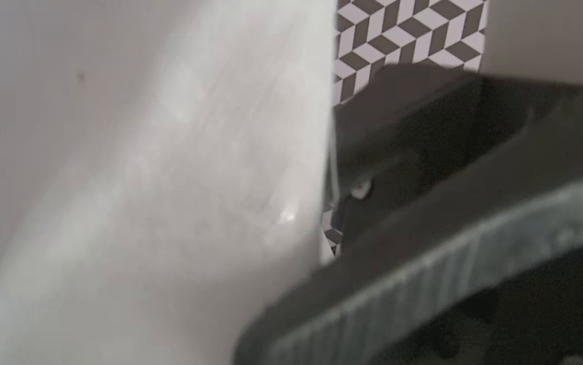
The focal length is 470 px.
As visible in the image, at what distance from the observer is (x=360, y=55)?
1.993 ft

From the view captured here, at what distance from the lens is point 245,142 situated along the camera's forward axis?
0.049 meters

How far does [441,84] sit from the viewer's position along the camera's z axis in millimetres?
107

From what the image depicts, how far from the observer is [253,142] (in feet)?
0.161

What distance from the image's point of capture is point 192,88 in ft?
0.149

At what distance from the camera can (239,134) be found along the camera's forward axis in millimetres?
48

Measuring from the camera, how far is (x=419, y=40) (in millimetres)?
589

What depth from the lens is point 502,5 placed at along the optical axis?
0.374 ft
